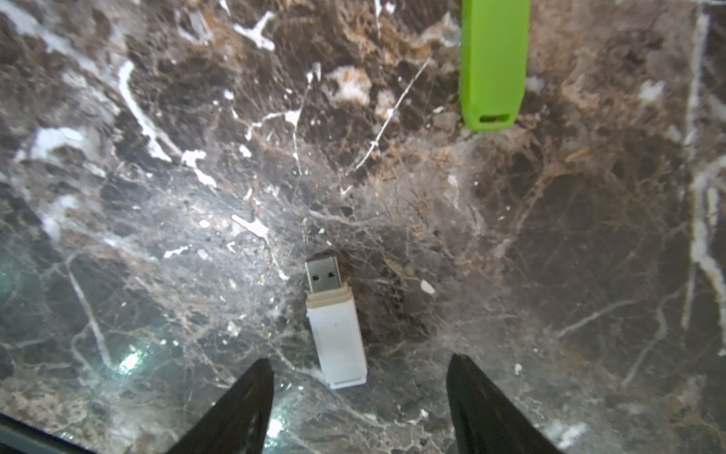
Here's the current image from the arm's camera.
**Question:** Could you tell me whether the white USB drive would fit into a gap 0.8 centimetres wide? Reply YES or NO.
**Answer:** NO

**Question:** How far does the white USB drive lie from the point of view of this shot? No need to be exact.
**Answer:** 10 centimetres

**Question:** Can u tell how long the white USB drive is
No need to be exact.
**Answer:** 5 centimetres

